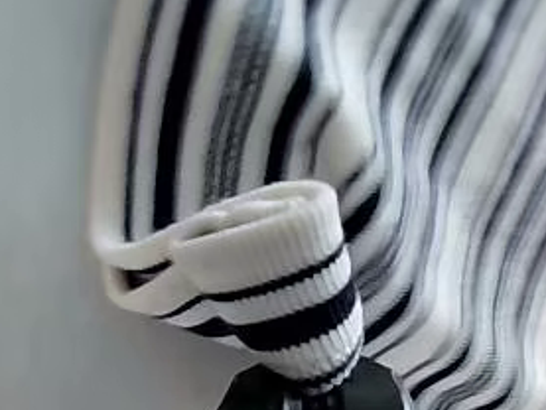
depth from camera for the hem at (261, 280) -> Approximately 6.8cm.
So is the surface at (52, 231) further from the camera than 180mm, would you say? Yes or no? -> No.
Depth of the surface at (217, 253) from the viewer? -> Approximately 6.9cm.
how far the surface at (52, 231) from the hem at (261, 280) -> Approximately 4.1cm.
